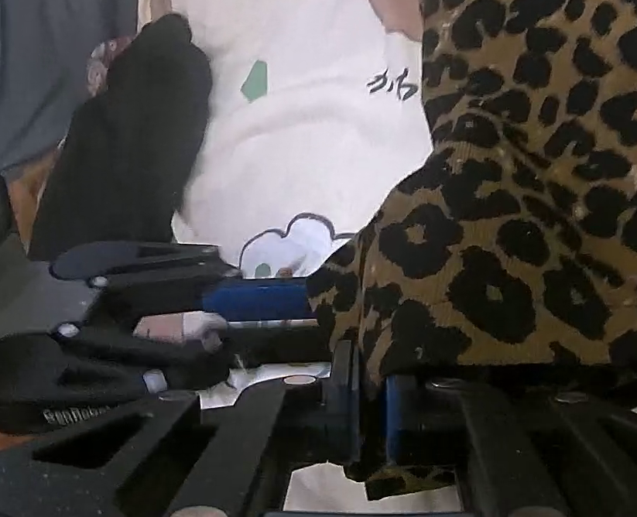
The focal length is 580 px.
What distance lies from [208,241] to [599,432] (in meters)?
0.44

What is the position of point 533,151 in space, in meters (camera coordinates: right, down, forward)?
(0.079, -0.039, 0.200)

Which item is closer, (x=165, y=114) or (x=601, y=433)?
(x=601, y=433)

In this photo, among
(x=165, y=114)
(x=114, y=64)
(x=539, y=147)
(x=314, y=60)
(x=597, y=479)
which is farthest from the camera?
(x=114, y=64)

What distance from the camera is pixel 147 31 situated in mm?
637

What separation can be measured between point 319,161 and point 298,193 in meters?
0.03

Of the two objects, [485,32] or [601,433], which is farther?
[485,32]

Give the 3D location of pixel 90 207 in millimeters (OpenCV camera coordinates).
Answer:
(-242, -51, 572)

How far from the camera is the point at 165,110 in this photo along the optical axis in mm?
557

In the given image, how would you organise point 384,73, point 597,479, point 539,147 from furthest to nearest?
point 384,73, point 539,147, point 597,479

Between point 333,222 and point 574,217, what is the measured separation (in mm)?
178

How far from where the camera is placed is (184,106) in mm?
552

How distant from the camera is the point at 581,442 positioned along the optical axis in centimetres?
6.9

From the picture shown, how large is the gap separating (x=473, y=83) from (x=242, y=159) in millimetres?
273

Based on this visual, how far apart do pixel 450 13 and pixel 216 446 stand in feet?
0.75

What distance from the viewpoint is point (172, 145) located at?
1.800 feet

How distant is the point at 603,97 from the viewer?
0.18 metres

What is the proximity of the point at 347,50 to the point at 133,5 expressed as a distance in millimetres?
521

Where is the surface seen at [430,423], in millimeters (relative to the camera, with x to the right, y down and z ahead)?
(18, 27, 90)

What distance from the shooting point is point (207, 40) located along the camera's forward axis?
0.59 m

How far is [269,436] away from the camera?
78 millimetres

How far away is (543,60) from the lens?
201 millimetres

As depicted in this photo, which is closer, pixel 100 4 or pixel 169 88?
pixel 169 88
